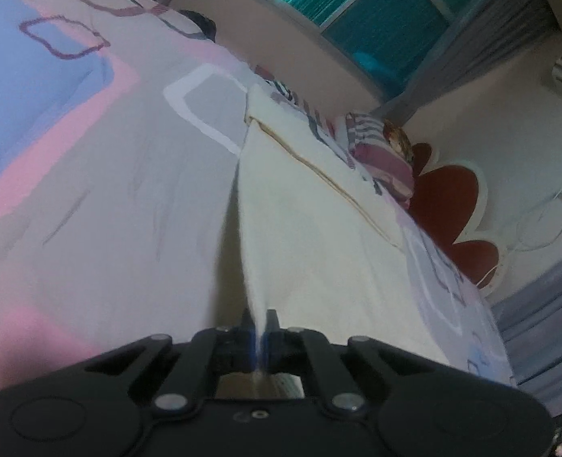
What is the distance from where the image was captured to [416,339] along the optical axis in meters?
0.377

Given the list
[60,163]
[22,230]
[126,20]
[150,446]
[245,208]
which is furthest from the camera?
[126,20]

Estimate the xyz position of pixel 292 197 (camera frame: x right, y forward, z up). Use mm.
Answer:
(13, 342, 35)

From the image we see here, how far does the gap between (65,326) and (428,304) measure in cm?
56.6

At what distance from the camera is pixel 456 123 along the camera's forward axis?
6.613 feet

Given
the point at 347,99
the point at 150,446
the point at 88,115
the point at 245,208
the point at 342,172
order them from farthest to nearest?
the point at 347,99, the point at 342,172, the point at 245,208, the point at 88,115, the point at 150,446

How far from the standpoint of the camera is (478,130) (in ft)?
5.911

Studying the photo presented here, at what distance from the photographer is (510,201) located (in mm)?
1380

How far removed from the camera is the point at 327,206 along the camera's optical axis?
15.81 inches

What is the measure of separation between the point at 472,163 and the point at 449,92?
2.335ft

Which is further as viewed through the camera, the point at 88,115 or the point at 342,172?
the point at 342,172

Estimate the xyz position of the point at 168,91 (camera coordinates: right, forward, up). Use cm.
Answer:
(-12.2, 29.5, 15.5)

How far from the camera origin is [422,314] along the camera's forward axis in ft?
1.497

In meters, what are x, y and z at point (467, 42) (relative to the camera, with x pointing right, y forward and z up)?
(1.393, 1.574, 1.384)

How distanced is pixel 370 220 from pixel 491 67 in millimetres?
2350

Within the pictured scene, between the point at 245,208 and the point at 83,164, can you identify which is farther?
the point at 245,208

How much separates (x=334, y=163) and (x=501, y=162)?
5.544 feet

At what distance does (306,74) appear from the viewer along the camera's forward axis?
1931 millimetres

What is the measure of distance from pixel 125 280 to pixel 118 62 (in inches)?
9.97

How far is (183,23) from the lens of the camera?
49.6 centimetres

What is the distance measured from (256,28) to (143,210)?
2.034m

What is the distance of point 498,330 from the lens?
98.8 cm
